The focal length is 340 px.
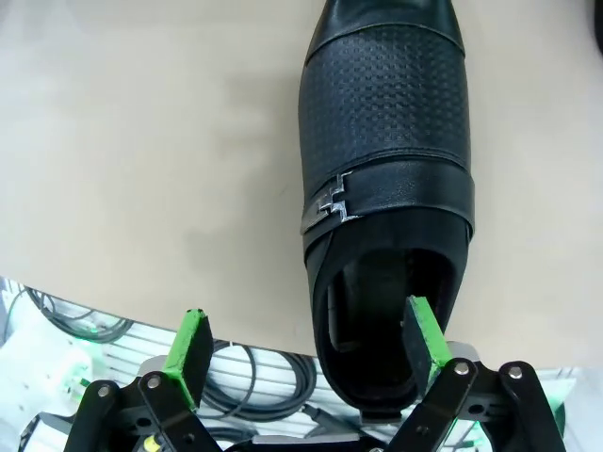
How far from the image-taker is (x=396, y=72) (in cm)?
14.9

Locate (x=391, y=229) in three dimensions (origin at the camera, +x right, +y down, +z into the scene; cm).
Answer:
(3.6, -0.2, 13.5)

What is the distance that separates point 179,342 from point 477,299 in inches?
8.84

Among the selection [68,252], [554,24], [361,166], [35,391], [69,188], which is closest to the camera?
[361,166]

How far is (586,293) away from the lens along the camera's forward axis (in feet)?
0.774

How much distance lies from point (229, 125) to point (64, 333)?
47.1cm

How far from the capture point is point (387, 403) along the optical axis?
0.155 meters

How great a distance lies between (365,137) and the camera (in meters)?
0.148

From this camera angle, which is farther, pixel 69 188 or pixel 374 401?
pixel 69 188

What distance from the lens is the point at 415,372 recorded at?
0.361 ft

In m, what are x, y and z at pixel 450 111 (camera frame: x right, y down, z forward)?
(0.073, -0.060, 0.149)

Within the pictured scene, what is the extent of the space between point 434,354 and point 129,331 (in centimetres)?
47.7

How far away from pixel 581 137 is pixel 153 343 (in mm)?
561

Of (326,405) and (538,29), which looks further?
(326,405)

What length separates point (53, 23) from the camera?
183 millimetres

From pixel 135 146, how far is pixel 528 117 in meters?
0.278

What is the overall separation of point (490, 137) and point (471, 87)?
0.119ft

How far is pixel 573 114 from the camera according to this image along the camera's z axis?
0.187 metres

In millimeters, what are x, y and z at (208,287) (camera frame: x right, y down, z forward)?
(-71, 41, 251)

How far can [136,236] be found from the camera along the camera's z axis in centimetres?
24.1

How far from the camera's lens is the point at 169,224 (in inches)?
9.29

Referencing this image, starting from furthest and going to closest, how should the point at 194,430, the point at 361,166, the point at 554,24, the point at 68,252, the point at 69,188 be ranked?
the point at 68,252 → the point at 69,188 → the point at 554,24 → the point at 361,166 → the point at 194,430
